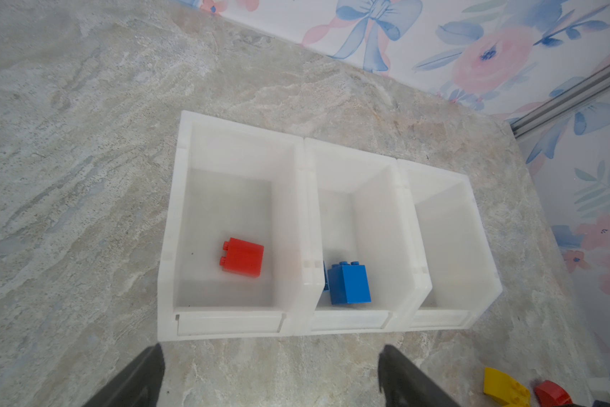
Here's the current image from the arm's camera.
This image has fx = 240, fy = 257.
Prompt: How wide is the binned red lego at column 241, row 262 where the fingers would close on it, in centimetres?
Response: About 4 centimetres.

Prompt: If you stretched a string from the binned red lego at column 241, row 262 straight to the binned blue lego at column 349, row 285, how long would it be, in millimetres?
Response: Roughly 119 millimetres in a straight line.

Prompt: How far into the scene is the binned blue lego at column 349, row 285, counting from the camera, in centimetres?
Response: Estimated at 26 centimetres.

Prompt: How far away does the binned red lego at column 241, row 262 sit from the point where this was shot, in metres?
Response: Its depth is about 0.25 metres.

